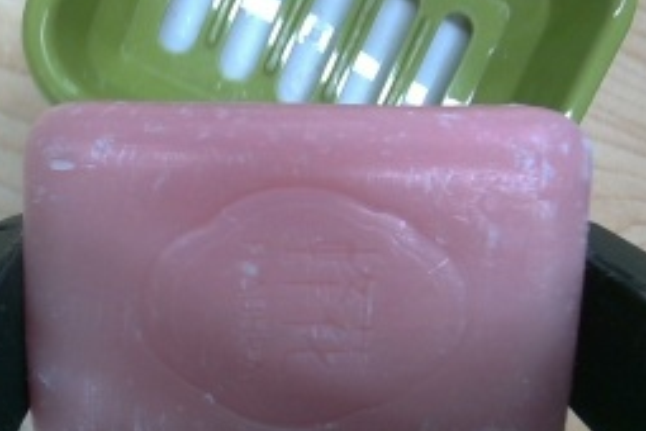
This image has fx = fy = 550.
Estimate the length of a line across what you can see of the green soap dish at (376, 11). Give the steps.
Physical size ≈ 13.5 cm
Edge pixels: (26, 17), (629, 17)
Size in pixels = 629 - 26 = 603 px
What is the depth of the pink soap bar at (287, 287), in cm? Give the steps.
Physical size ≈ 7.0 cm
Edge pixels: (29, 287), (581, 287)
Size in pixels = 581 - 29 = 552 px
Distance = focal length × physical size / size in pixels = 550 × 7.0 / 552 = 7.0 cm
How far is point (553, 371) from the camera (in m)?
0.070
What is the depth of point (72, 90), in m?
0.117
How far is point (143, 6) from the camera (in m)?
0.137
